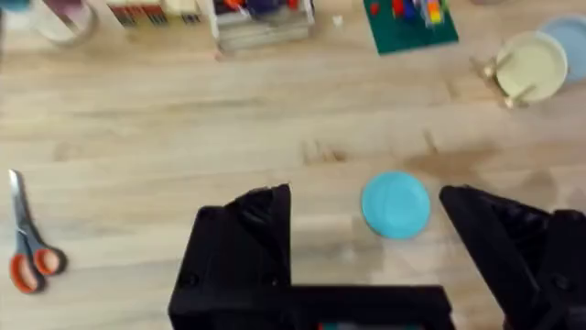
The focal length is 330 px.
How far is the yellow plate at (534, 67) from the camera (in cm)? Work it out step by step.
Real size ≈ 11.4 cm
Edge pixels: (531, 32), (531, 102)
Size in the image = 102 − 32 = 70 px
Depth = focal length × real size / size in the image = 330 × 11.4 / 70 = 53.7 cm
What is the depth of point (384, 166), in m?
0.585
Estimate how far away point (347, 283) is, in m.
0.542
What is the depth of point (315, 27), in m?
0.654
